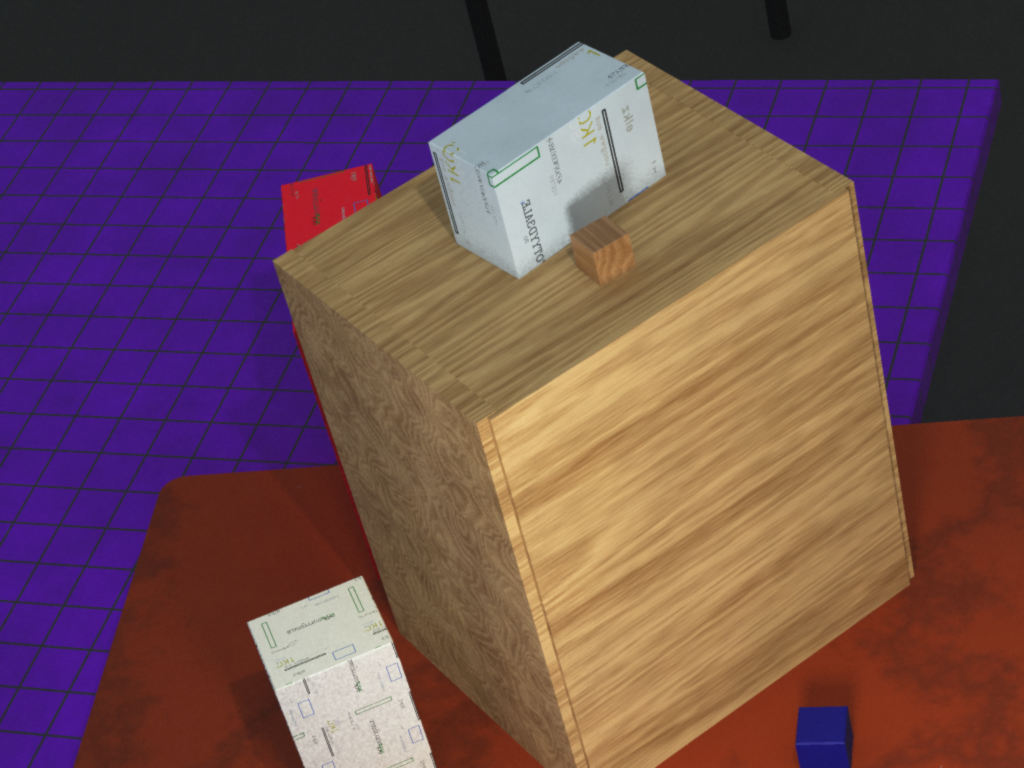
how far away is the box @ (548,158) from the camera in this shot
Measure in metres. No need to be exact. 1.5 m.
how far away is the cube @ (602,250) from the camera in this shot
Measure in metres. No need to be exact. 1.5 m.
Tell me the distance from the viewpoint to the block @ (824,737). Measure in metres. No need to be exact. 1.6 m.
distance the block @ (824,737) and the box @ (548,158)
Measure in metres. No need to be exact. 0.4 m.
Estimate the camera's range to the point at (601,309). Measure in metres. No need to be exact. 1.5 m.
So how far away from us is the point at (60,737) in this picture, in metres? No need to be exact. 1.8 m.
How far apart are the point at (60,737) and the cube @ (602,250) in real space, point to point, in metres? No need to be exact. 0.6 m.
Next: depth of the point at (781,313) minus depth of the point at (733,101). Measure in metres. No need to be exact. -0.7 m.
